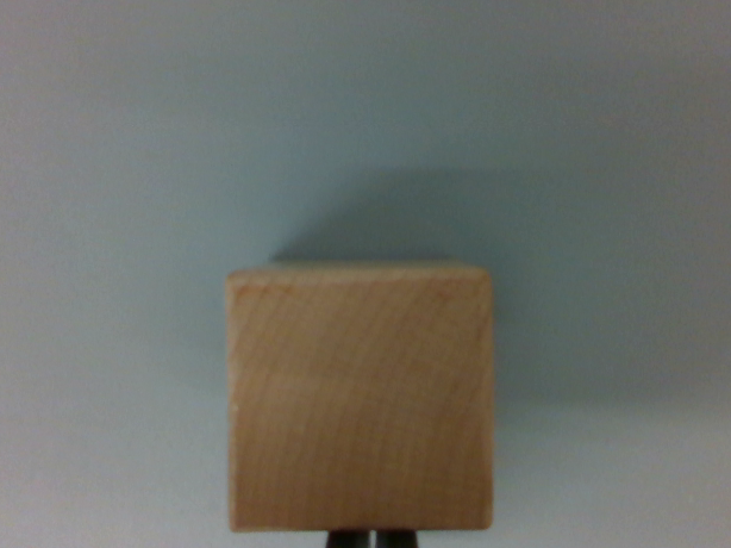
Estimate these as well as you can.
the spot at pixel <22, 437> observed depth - 0.161 m
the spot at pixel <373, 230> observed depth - 0.157 m
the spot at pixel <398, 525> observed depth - 0.117 m
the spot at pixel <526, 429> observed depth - 0.161 m
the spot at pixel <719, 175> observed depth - 0.156 m
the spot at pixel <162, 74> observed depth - 0.155 m
